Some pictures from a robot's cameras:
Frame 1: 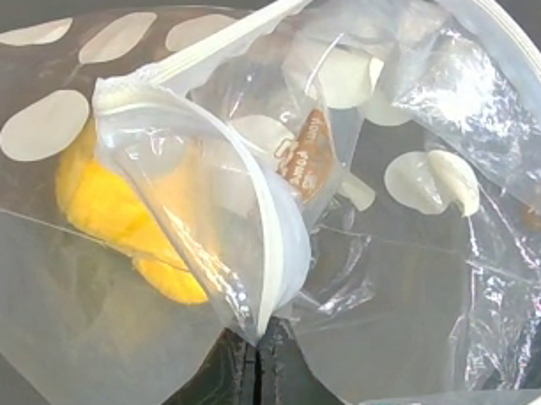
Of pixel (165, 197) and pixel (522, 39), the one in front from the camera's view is pixel (165, 197).
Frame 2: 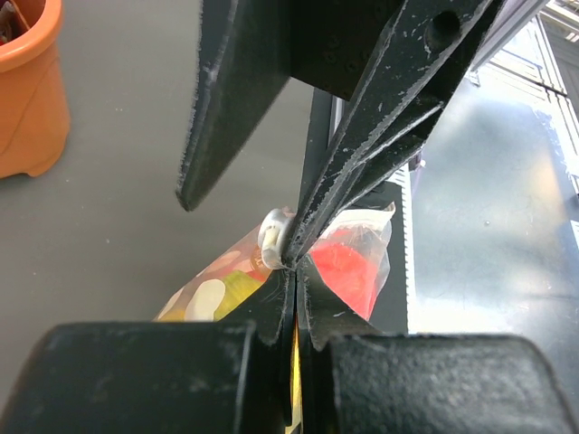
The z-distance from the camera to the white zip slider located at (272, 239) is 4.8 inches.
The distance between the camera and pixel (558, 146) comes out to 28.9 inches.
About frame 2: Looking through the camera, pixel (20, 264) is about 12.6 inches away.
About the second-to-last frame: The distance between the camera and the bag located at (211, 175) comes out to 4.9 inches.
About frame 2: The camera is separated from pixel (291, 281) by 4.6 inches.
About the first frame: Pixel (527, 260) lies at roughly 9.9 inches from the camera.
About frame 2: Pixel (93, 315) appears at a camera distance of 12.7 inches.
